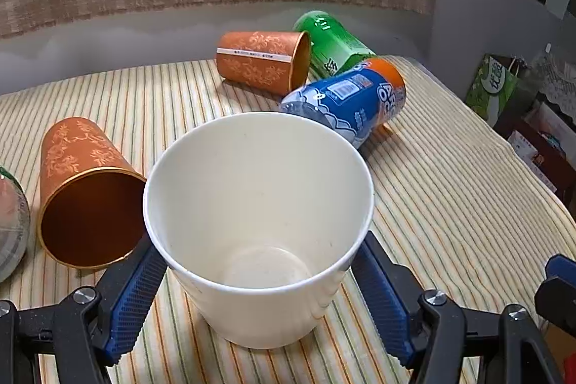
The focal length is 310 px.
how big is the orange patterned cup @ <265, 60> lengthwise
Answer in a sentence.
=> Along its longest axis, the orange patterned cup @ <265, 60> measures 10 cm.
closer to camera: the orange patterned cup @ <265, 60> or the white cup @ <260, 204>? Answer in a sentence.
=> In the comparison between the orange patterned cup @ <265, 60> and the white cup @ <260, 204>, the closer to the camera is the white cup.
